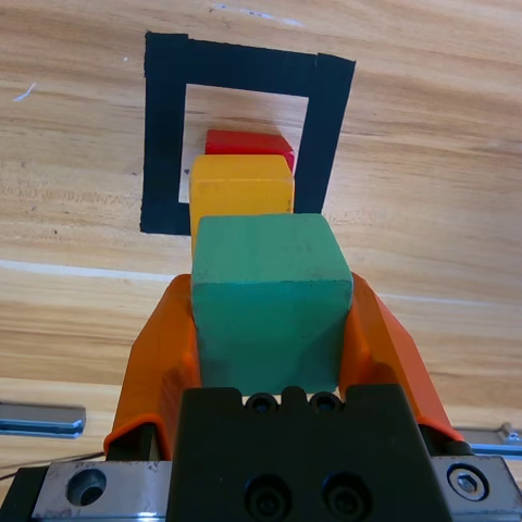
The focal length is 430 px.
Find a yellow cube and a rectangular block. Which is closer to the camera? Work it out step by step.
Yellow cube: pixel (231, 184), depth ~ 15.5 cm
Rectangular block: pixel (272, 280), depth ~ 10.9 cm
Depths: 10.9 < 15.5
Closer to the camera: rectangular block
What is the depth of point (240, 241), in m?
0.122
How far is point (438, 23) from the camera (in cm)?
20.4
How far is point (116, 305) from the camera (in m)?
0.269
